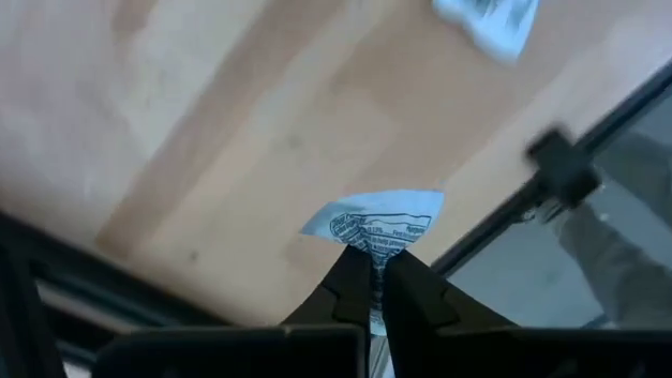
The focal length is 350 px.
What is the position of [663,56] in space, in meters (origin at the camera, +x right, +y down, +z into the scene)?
(0.173, -0.070, 0.180)

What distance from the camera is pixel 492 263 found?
0.232m

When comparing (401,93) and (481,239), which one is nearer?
(401,93)

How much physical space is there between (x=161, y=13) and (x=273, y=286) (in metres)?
0.164

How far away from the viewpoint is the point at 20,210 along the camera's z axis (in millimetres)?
192

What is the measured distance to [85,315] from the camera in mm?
207

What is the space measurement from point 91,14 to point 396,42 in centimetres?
13.7

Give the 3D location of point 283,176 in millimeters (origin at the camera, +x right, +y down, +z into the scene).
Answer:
(-29, -7, 194)

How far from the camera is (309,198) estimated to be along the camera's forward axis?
0.201m

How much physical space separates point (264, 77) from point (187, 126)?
0.156ft

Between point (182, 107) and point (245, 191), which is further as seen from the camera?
point (245, 191)

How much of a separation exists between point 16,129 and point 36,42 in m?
0.047

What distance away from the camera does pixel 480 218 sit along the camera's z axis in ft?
0.710

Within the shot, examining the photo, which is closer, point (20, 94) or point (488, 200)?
point (20, 94)

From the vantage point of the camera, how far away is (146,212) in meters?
0.198

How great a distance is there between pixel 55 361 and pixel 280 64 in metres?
0.194

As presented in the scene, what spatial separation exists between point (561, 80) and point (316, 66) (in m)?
0.130

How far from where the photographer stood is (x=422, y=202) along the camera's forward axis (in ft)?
0.324

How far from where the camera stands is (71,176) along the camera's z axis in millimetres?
185

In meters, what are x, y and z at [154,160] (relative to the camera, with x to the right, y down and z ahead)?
(-0.096, -0.015, 0.184)

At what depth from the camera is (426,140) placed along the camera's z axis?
0.191m
